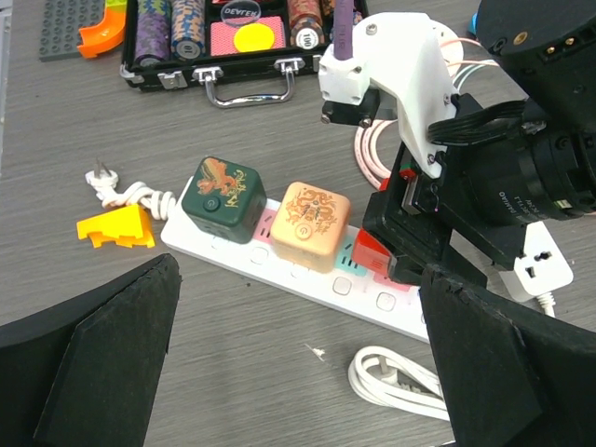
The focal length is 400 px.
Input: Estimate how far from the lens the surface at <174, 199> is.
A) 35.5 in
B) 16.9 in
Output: B
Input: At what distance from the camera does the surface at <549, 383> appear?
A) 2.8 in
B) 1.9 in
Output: A
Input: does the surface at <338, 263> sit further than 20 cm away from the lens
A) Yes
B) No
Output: A
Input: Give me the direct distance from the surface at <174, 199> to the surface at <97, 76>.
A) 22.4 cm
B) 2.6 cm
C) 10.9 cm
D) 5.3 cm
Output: A
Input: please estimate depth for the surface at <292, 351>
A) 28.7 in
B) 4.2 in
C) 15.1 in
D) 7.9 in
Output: C
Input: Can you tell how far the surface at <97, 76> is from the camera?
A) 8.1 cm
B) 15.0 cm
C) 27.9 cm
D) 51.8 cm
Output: D
